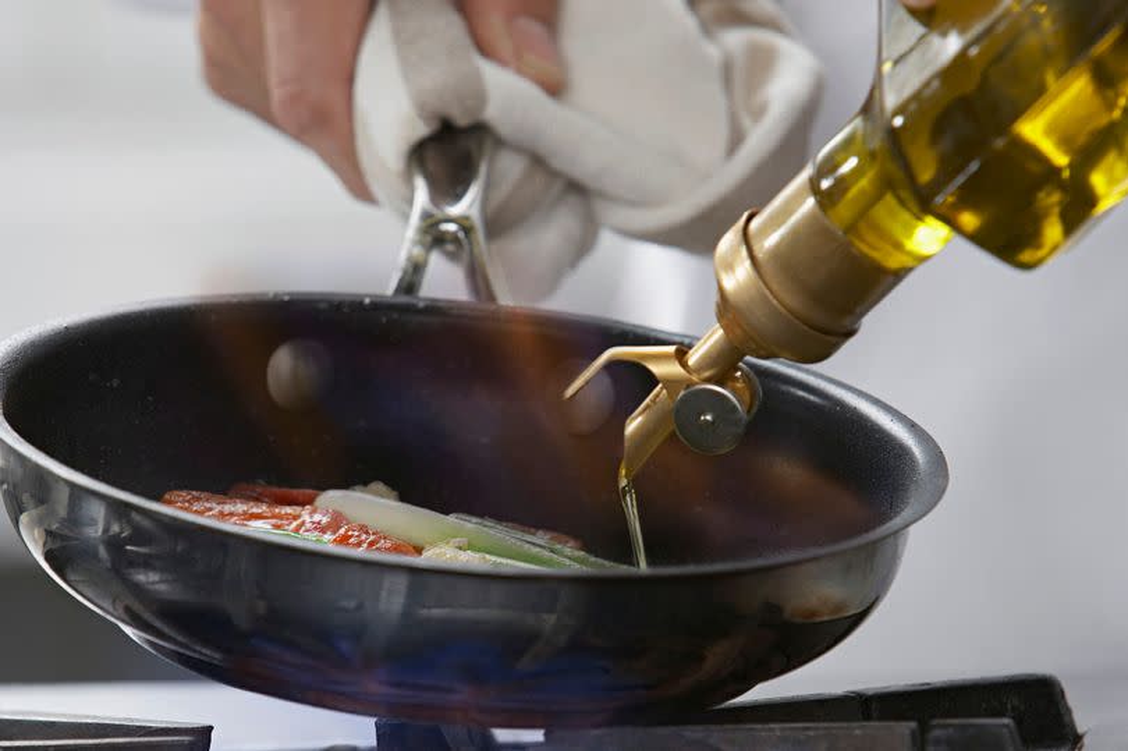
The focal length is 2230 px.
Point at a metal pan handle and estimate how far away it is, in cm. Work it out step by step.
Pixel: (450, 212)
Edge pixels: (450, 126), (474, 296)
Size in pixels = √((474 - 450)² + (296 - 126)²) = 172 px
Actual size ≈ 5.1 cm
Depth = focal length × actual size / size in pixels = 2230 × 5.1 / 172 = 66.1 cm
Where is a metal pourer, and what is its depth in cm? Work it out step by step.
Pixel: (754, 318)
Edge pixels: (623, 468), (840, 231)
Size in pixels = √((840 - 623)² + (468 - 231)²) = 321 px
Actual size ≈ 6.4 cm
Depth = focal length × actual size / size in pixels = 2230 × 6.4 / 321 = 44.5 cm
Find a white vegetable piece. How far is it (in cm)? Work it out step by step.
Pixel: (433, 527)
Edge pixels: (319, 496), (581, 566)
Size in pixels = √((581 - 319)² + (566 - 496)²) = 271 px
Actual size ≈ 6.8 cm
Depth = focal length × actual size / size in pixels = 2230 × 6.8 / 271 = 56.0 cm
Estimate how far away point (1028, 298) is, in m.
0.733
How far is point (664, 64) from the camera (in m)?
0.734
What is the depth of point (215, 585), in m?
0.448
